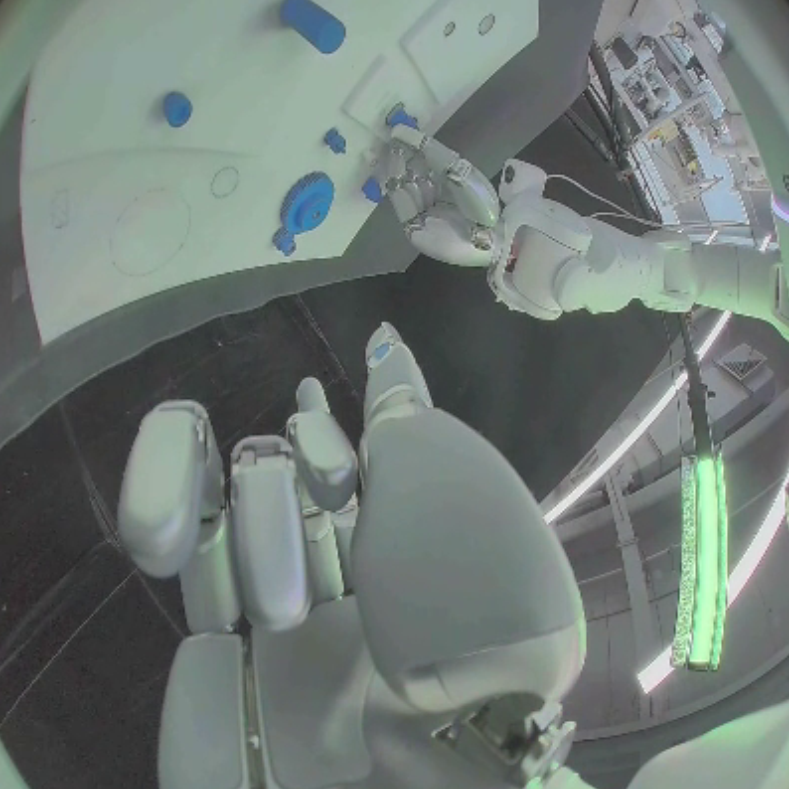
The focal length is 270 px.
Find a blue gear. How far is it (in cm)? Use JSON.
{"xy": [309, 203], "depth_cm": 21.8}
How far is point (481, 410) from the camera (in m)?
1.092
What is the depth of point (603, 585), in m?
2.023
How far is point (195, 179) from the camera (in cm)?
12.1
